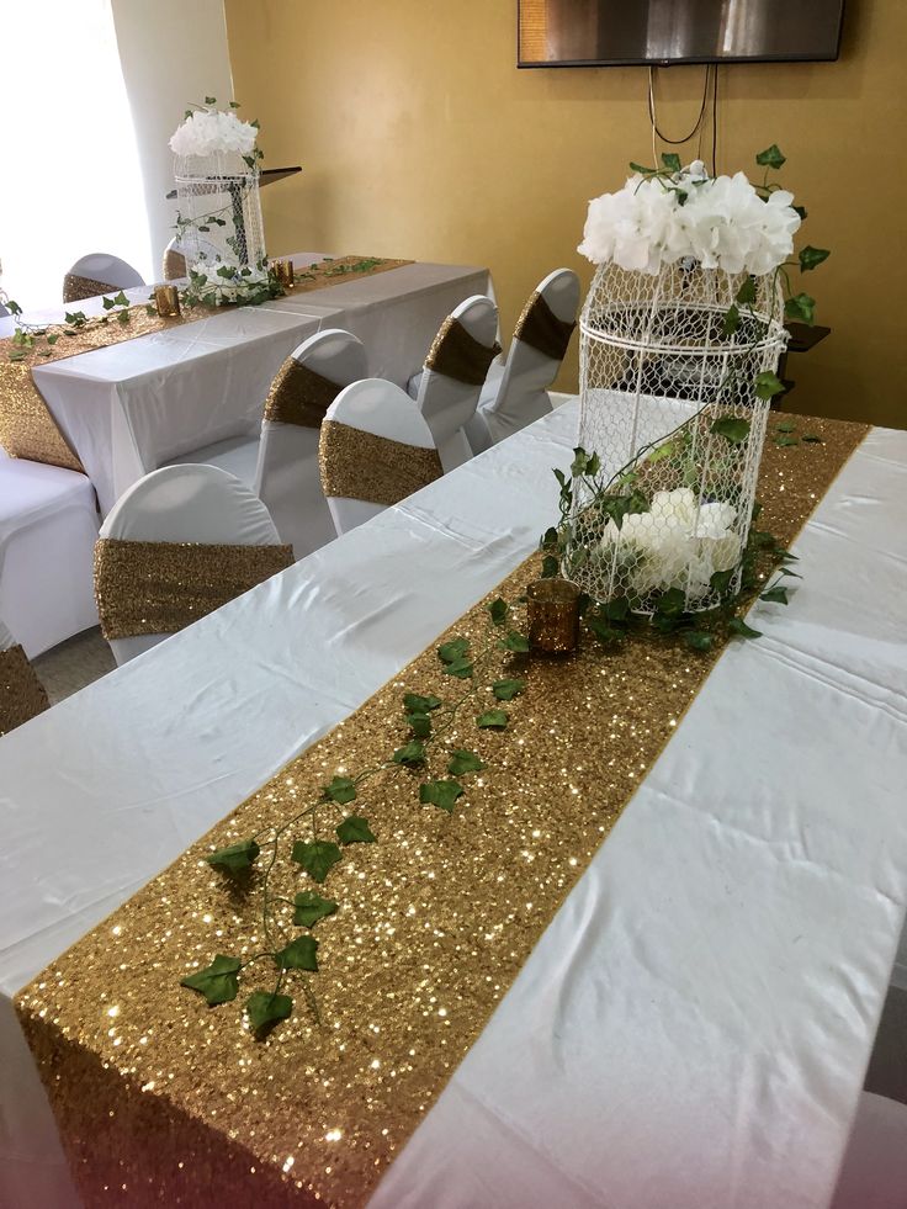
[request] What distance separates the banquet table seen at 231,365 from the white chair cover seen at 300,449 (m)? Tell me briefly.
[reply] Straight line: 0.48 meters.
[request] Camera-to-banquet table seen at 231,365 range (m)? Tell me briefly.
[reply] Looks like 4.09 meters.
